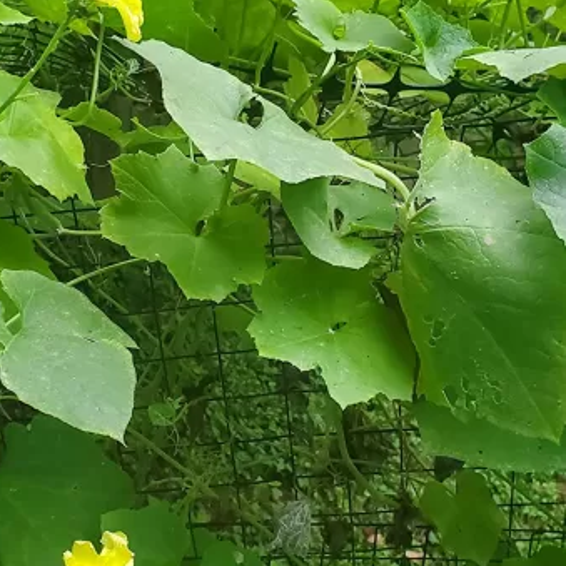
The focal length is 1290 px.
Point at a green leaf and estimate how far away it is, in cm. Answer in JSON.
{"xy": [231, 129], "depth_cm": 92.4}
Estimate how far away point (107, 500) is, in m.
1.115
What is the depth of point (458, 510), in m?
1.254
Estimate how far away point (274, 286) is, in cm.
99.1
